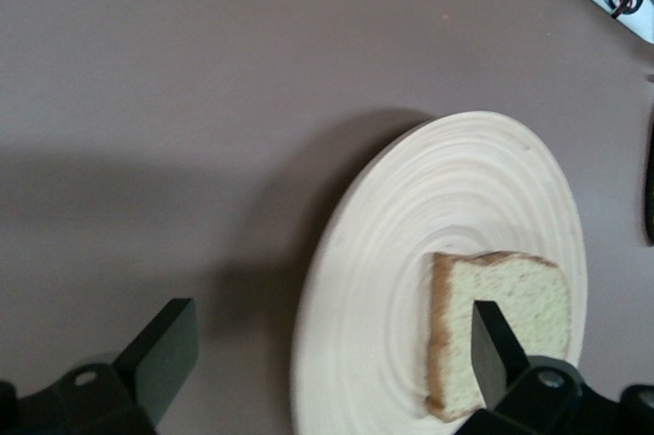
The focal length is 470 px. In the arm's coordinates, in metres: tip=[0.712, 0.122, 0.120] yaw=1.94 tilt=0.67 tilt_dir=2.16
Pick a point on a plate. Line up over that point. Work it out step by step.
Plate: pixel (468, 184)
Going straight down, the gripper lands at: (215, 274)
Offset right in the image: about 0.189 m
Offset up in the image: about 0.044 m
Image right, in the arm's axes = (cos(yaw), sin(yaw)) = (cos(1.94), sin(1.94)) = (-0.361, 0.933)
Image up, in the arm's axes = (-sin(yaw), cos(yaw)) = (-0.933, -0.361)
Move = offset right * image right + offset up * image up = 0.189 * (-0.361, 0.933) + 0.044 * (-0.933, -0.361) = (-0.109, 0.160) m
Target = tip + move = (0.712, 0.122) + (-0.109, 0.160) = (0.603, 0.282) m
Distance to move = sqrt((-0.109)^2 + 0.160^2) = 0.194 m
Lined up already (within 0.02 m)? 0.194 >= 0.02, so no
